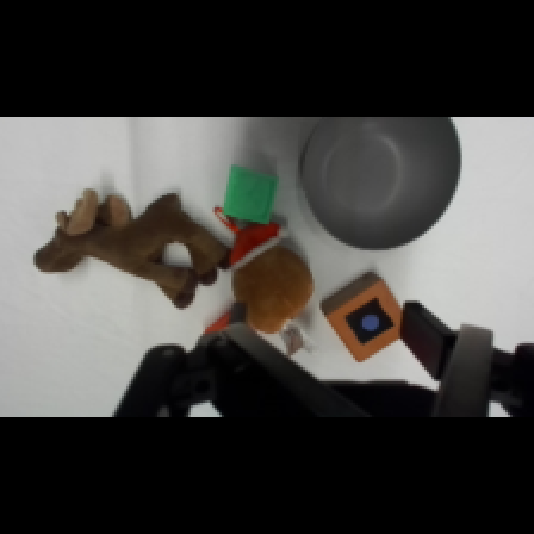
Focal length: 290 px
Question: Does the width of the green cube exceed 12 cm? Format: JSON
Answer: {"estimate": false}

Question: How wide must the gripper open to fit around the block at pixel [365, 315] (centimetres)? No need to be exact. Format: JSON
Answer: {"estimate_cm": 9}

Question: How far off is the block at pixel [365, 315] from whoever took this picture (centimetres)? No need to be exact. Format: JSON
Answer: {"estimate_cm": 39}

